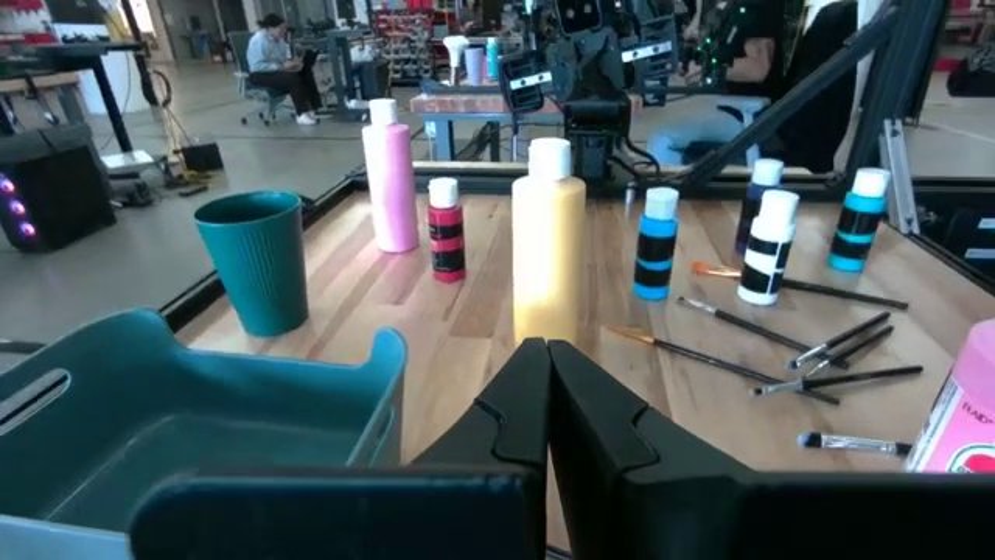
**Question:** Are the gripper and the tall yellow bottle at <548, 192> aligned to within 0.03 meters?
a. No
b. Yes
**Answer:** b.

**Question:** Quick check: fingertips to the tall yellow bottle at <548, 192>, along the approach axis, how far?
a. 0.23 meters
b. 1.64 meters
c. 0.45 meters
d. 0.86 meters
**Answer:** a.

